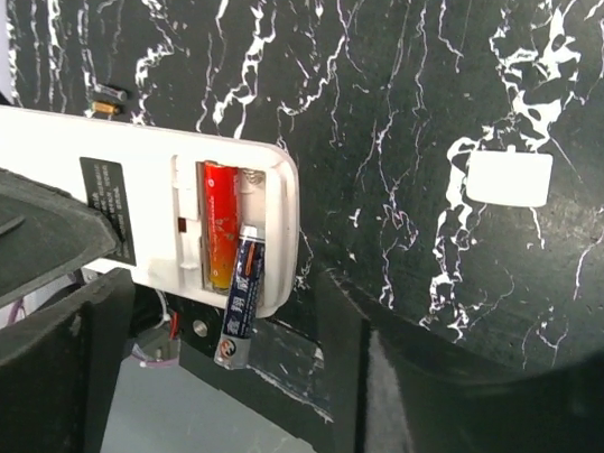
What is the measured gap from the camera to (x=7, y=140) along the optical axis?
0.152 meters

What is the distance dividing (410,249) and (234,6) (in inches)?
9.81

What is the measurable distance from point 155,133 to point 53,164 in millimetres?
40

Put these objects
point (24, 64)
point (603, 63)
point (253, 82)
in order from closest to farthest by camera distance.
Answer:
point (603, 63)
point (253, 82)
point (24, 64)

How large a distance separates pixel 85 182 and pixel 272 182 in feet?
0.207

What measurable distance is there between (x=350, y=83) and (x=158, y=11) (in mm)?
209

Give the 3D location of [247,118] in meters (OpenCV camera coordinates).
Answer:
(-0.050, -0.097, 0.433)

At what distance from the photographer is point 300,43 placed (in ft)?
1.267

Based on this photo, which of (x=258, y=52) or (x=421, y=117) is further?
(x=258, y=52)

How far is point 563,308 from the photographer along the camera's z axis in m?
0.349

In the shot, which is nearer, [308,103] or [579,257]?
[579,257]

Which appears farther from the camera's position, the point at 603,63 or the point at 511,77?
the point at 511,77

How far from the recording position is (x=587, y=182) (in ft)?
1.049

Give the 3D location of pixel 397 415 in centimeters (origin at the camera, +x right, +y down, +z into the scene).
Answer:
(1.7, 3.5, 9.3)

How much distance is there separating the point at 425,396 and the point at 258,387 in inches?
18.57

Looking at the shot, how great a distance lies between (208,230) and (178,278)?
2.1 centimetres

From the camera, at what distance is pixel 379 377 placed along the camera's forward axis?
0.102 meters

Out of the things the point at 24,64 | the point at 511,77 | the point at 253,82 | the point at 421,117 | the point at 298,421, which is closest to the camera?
the point at 511,77

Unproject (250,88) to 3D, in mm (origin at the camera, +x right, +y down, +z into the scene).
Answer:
(-46, -121, 422)

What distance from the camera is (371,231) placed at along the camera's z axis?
403 millimetres

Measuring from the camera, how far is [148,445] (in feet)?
2.216

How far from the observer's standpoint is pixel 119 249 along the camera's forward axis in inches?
6.14

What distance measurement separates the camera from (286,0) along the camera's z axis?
382mm
